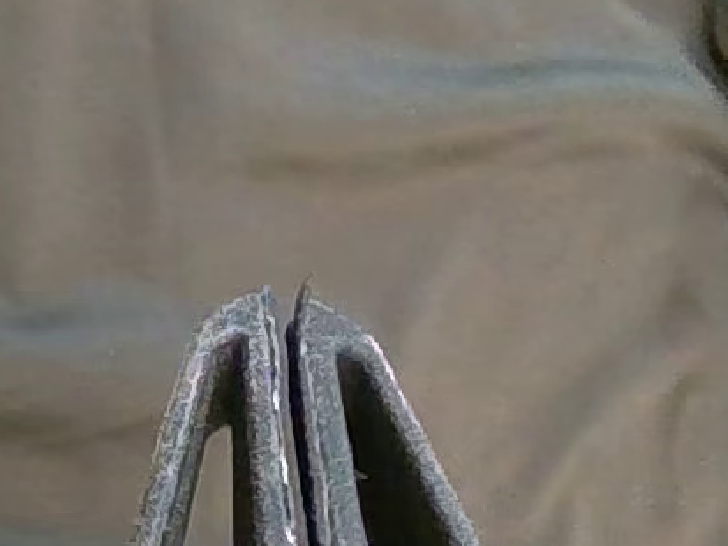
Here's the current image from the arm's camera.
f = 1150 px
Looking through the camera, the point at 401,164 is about 251 millimeters away.
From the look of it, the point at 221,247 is 218 millimeters from the camera.
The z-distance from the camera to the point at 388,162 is 248 millimeters.
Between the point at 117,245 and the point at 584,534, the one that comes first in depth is the point at 117,245.
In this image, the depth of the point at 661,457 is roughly 314 millimeters.
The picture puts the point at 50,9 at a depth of 195 millimeters.
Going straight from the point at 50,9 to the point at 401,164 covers 86 millimeters.
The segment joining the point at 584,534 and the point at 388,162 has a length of 109 millimeters.
